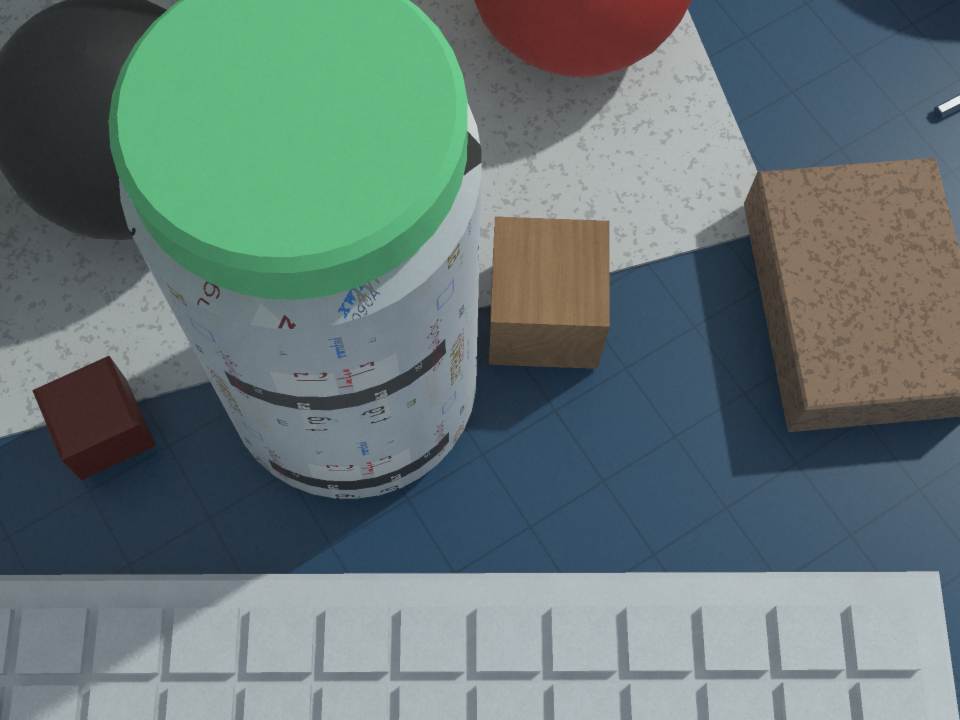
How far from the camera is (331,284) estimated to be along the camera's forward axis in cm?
22.0

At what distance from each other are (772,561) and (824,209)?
9.9 cm

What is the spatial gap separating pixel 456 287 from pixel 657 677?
0.12 m

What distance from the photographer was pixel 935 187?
35.9 cm

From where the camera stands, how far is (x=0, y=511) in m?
0.34

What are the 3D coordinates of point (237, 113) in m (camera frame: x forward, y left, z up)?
(0.222, 0.043, 0.043)

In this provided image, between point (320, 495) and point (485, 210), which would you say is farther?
point (485, 210)

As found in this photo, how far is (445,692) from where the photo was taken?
1.023ft

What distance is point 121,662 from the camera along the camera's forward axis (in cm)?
31.4

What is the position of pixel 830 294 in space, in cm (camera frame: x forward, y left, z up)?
(34.7, -9.6, 1.8)

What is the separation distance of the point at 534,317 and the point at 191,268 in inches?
5.00

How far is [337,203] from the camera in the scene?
0.709 feet

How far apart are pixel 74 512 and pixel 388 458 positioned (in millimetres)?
95

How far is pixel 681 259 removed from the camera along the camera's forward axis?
0.37m

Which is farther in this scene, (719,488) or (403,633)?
(719,488)

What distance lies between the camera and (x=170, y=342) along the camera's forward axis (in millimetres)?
361

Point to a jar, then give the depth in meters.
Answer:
[312, 226], 0.214 meters

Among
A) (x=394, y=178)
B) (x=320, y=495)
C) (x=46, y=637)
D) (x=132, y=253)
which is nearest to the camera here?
(x=394, y=178)
